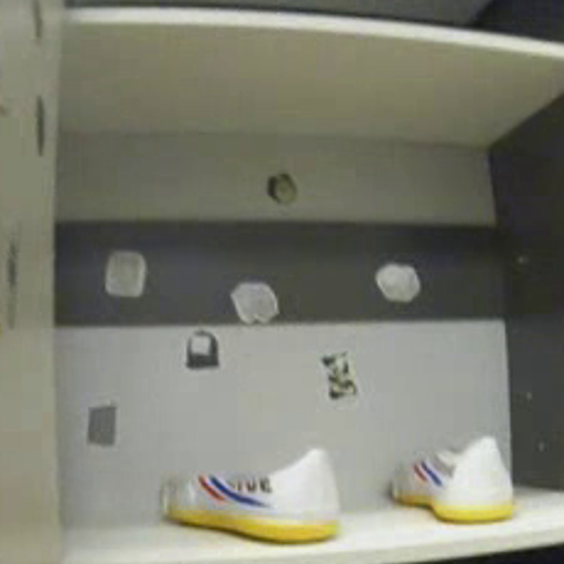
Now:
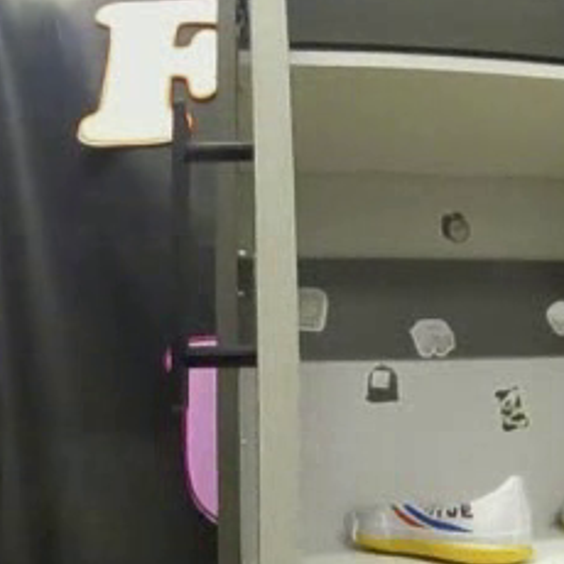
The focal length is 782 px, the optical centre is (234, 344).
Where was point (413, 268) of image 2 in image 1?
[237, 231]
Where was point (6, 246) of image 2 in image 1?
out of view
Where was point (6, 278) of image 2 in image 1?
out of view
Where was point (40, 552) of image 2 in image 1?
out of view
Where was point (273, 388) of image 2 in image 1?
out of view
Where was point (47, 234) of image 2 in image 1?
out of view
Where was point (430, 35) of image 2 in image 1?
out of view
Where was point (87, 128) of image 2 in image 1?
out of view
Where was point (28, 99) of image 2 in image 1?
out of view
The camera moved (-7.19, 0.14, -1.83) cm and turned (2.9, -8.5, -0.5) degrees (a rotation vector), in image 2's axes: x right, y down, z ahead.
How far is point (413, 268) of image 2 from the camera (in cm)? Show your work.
Same point in image 1: (237, 231)
Lens distortion: too large to triangulate
Estimated depth ≈ 79.2 cm
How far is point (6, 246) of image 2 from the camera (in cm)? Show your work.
Same point in image 1: out of view, so can't triangulate
Estimated depth ≈ 109.6 cm
